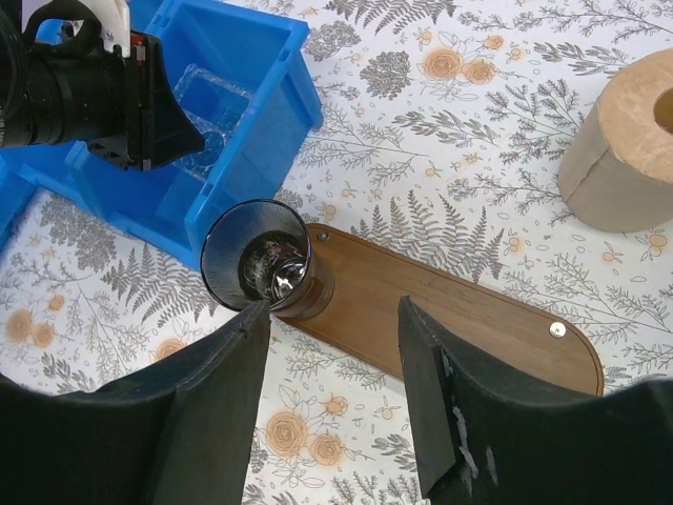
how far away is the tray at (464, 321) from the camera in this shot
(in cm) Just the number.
34.9

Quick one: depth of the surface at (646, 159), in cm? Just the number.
27.1

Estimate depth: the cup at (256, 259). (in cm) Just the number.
34.4

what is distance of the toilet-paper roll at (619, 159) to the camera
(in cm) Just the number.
27.7

